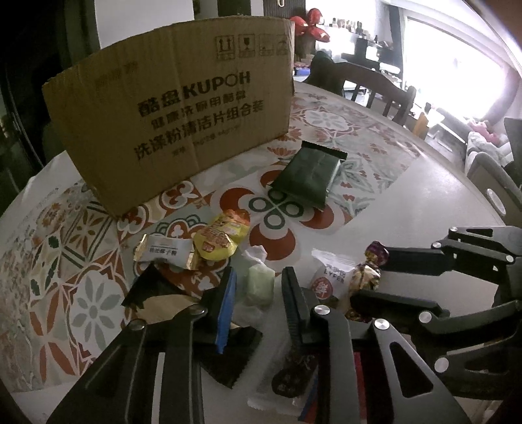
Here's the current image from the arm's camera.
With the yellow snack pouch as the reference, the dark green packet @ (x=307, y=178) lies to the right in the picture.
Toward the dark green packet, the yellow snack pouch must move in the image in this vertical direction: up.
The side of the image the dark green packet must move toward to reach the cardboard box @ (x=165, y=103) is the left.
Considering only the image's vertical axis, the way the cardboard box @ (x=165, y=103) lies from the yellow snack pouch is up.
